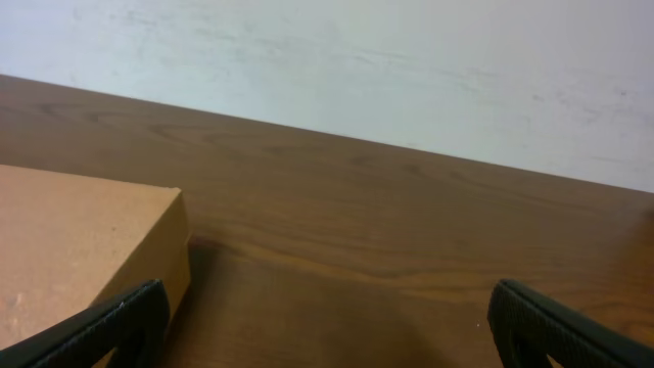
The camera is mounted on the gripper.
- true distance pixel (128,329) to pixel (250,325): 206 millimetres
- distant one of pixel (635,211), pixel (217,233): pixel (635,211)
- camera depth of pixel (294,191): 440 millimetres
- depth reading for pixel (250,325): 267 millimetres
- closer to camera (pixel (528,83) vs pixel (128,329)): pixel (128,329)
